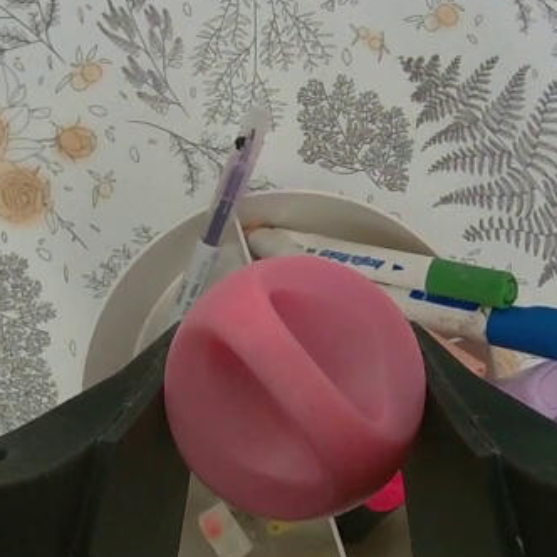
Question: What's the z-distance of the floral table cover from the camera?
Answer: 13.6 inches or so.

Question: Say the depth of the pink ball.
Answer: 4.1 inches or so.

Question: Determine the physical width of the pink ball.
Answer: I'd estimate 1.7 inches.

